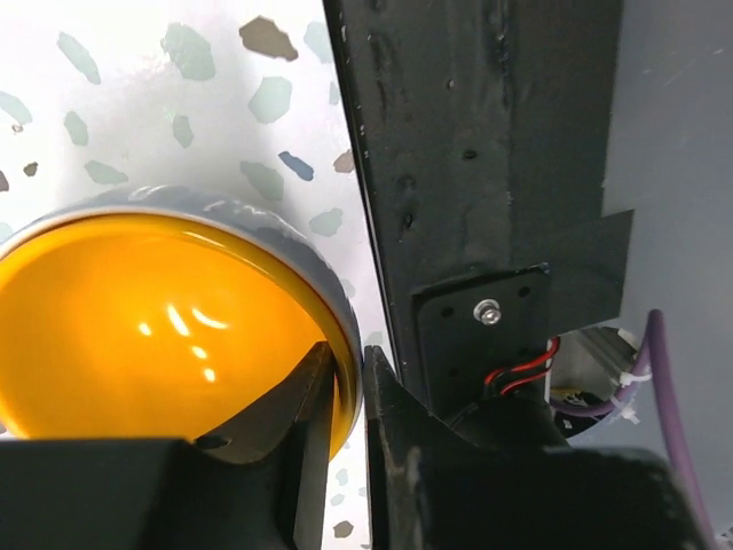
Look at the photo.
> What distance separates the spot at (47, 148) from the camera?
15.9 cm.
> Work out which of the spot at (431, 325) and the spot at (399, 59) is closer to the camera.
The spot at (399, 59).
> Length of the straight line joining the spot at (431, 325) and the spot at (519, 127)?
10.2 cm.
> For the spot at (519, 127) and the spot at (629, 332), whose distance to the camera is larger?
The spot at (629, 332).
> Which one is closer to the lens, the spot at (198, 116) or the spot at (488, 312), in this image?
The spot at (198, 116).
